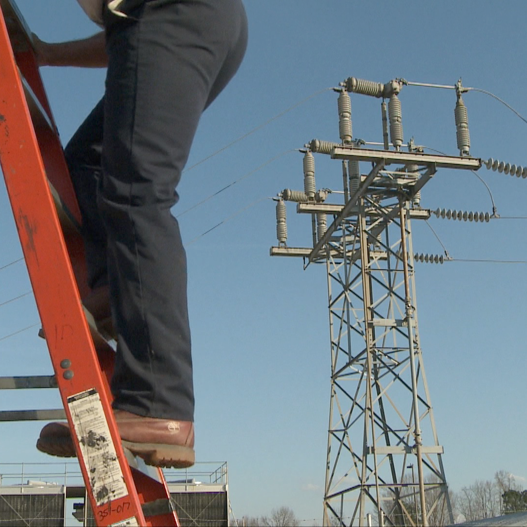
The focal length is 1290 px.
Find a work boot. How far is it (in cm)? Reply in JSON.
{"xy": [134, 438], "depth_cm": 259.3}
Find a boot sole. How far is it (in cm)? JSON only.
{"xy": [136, 448], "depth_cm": 259.2}
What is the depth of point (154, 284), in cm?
269.3
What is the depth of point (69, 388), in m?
2.55
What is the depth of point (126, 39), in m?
2.79
